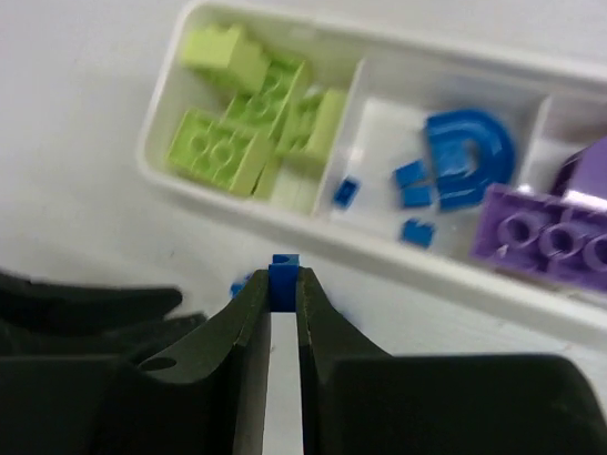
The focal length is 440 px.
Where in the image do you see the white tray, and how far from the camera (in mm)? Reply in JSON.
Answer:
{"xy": [158, 107], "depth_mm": 222}

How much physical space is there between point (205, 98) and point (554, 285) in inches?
7.88

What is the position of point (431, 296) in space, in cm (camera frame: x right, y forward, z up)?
(6.9, 23.9, -3.8)

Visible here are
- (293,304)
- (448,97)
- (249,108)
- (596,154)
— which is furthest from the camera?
(249,108)

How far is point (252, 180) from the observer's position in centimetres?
23.1

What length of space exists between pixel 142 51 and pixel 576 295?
0.292 meters

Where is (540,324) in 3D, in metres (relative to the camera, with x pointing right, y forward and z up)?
(0.121, 0.224, -0.050)

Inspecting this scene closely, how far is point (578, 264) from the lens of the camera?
17.1 cm

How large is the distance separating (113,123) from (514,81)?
0.815ft

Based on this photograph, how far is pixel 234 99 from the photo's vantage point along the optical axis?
248mm

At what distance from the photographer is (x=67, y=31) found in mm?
315

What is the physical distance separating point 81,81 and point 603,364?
1.193ft

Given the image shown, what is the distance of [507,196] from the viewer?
0.178m

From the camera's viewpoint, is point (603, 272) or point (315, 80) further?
point (315, 80)

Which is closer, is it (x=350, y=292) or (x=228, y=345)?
(x=228, y=345)

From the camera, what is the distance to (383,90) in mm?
241

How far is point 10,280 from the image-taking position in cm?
18.3

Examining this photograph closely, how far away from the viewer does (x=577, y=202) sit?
18.9cm

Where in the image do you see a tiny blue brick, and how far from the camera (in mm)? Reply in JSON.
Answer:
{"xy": [284, 268], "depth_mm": 139}
